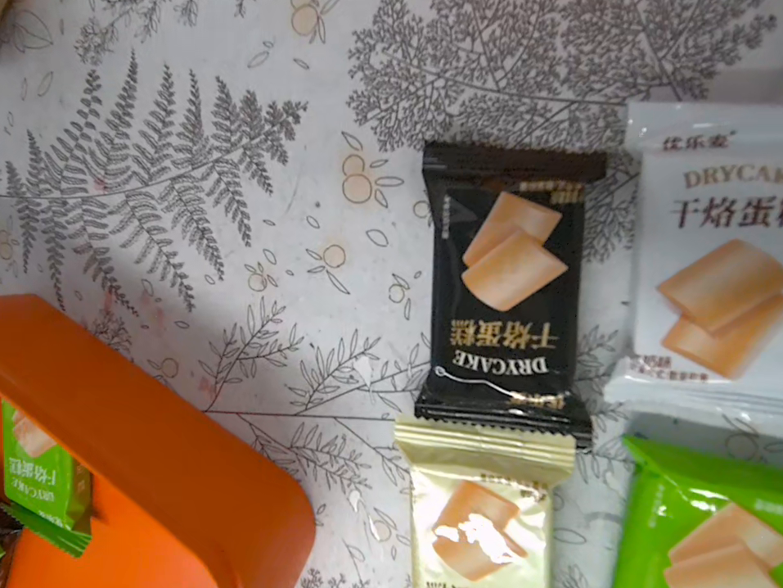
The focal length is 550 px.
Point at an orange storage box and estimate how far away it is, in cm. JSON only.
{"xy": [204, 526], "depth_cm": 17.3}
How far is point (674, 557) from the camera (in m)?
0.155
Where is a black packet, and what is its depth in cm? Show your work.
Position in the image: (505, 355)
Edge pixels: (432, 291), (579, 299)
Apparent size = √((579 - 432)² + (299 - 291)²) = 147 px
Physical size ≈ 4.2 cm
Depth = focal length × physical size / apparent size = 550 × 4.2 / 147 = 15.7 cm
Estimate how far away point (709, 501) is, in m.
0.150
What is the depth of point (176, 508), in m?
0.175
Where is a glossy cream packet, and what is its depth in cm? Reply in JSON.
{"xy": [483, 474], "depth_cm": 16.8}
